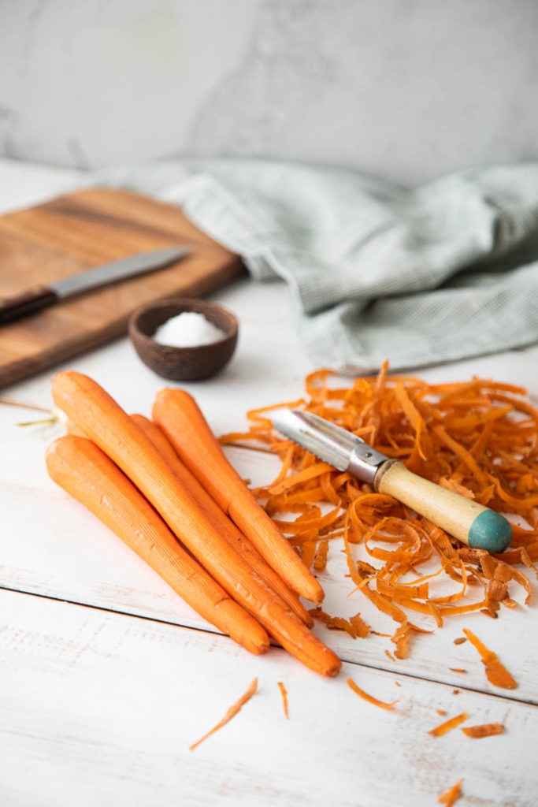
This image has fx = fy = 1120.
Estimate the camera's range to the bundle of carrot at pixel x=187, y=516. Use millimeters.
approx. 573 millimeters

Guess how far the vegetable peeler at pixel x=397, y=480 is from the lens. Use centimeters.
approx. 60.2 centimeters

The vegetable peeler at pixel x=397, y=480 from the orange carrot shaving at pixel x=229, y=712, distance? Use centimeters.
approx. 16.2 centimeters

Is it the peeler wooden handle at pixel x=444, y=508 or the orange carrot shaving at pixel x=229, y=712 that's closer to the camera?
the orange carrot shaving

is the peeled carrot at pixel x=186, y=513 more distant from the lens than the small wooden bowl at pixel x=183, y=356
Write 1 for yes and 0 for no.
0

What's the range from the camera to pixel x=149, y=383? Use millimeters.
approx. 750 millimeters

